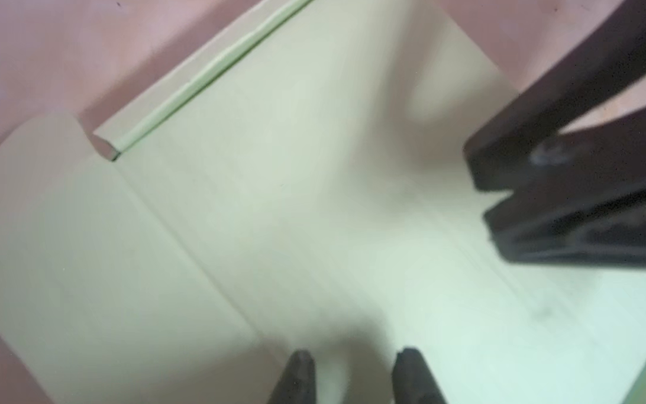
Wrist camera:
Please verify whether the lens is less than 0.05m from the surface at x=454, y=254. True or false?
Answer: False
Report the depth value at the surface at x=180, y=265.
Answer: 0.104m
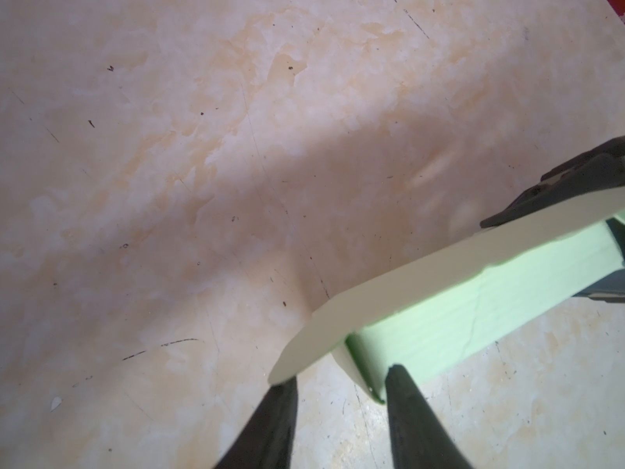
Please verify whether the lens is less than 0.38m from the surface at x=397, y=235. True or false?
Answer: True
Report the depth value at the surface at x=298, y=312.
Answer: 0.221m
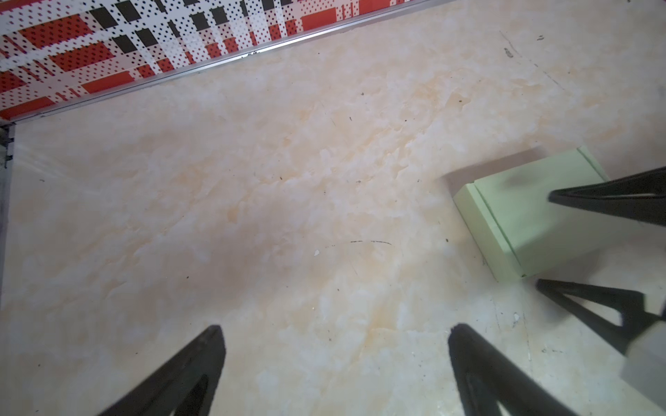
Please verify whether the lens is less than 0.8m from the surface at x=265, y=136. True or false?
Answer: True
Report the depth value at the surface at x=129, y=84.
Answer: 0.377m
